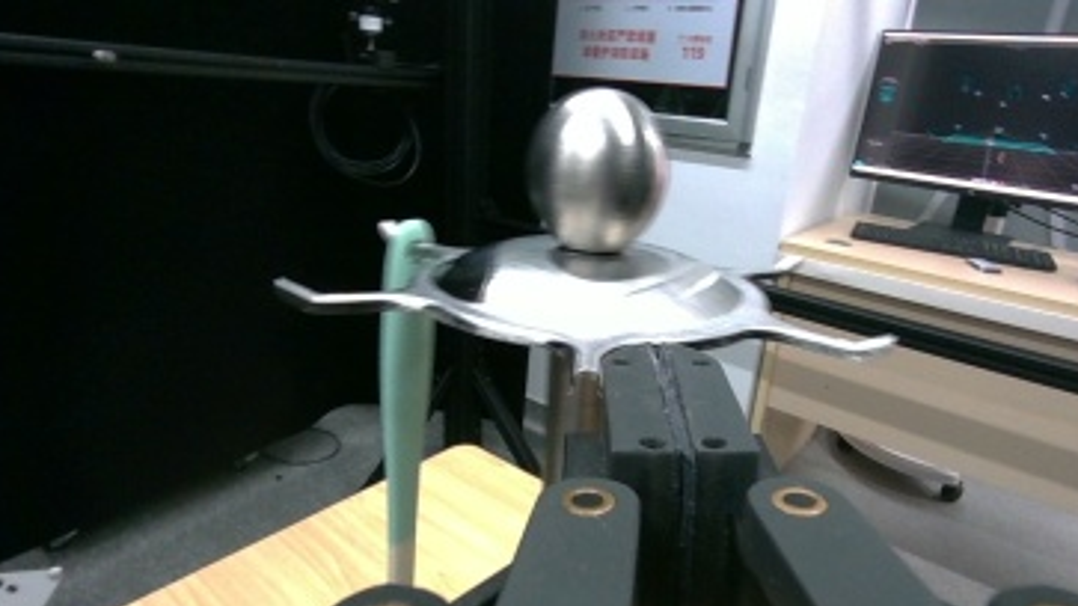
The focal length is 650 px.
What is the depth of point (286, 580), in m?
0.58
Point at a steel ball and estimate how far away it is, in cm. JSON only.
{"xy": [598, 167], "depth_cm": 13.7}
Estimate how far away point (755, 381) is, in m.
1.58
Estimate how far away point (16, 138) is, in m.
1.05
